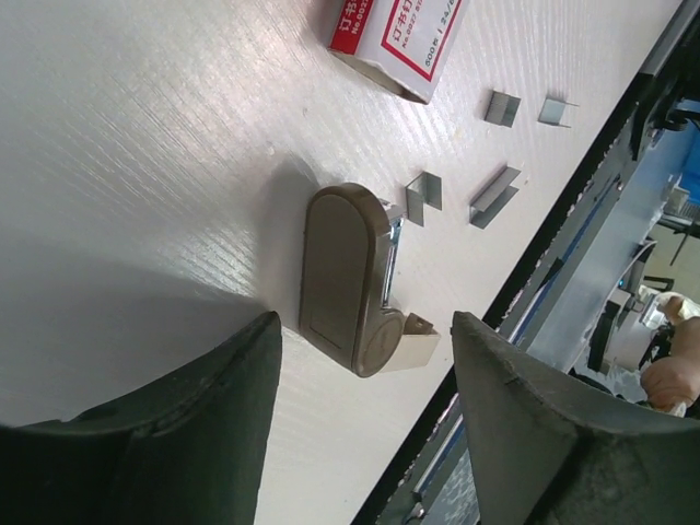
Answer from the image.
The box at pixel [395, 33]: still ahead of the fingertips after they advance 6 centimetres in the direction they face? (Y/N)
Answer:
N
